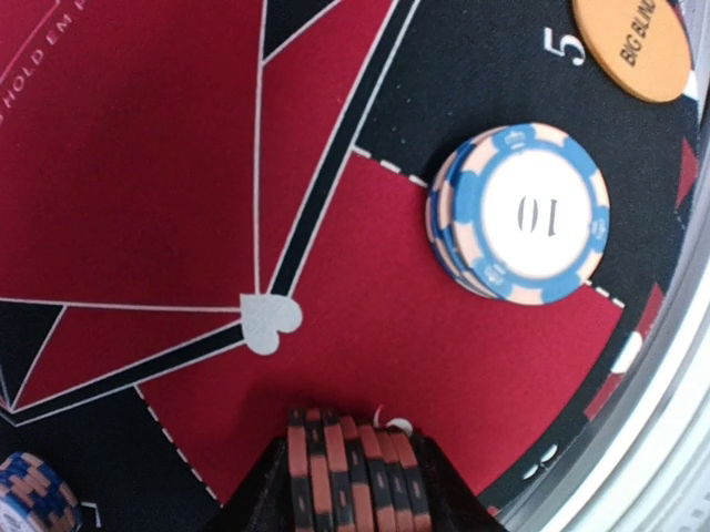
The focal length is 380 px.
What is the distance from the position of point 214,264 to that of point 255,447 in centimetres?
5.1

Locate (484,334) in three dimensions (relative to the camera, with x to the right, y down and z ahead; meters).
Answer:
(0.033, 0.018, 0.091)

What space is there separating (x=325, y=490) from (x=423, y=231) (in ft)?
0.197

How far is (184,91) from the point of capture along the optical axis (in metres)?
0.082

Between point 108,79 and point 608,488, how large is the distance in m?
0.213

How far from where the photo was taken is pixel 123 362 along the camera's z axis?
90 mm

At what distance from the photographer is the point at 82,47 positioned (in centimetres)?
7.9

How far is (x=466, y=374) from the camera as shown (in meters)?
0.092

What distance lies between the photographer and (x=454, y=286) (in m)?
0.089

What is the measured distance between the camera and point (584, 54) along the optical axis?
0.270 ft

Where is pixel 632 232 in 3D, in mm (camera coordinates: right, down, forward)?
(81, -8, 88)

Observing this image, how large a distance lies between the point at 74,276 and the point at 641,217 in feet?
0.536

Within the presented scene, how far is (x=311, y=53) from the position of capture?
0.269ft

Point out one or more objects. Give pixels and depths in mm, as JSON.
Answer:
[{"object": "mat", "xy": [444, 366], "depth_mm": 91}]

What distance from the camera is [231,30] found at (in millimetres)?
81
